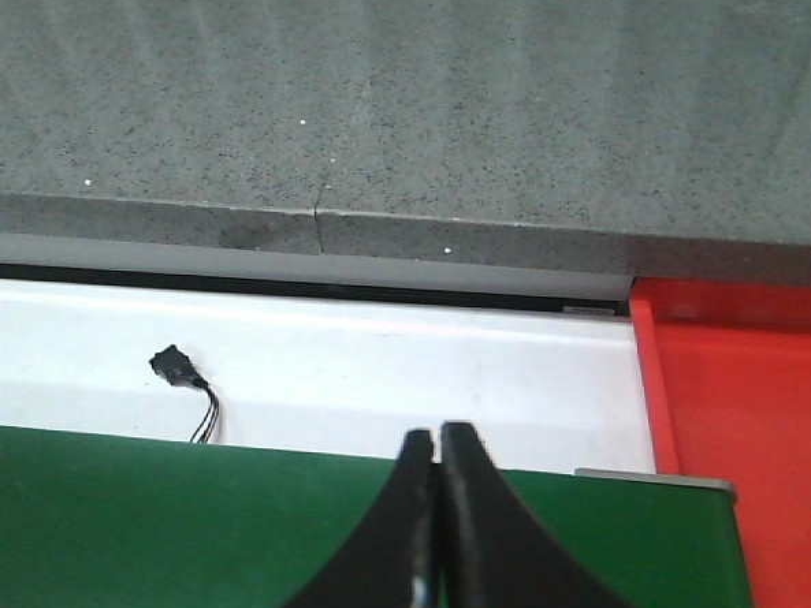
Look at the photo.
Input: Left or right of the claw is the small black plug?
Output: left
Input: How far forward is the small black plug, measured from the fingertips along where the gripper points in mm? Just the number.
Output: 328
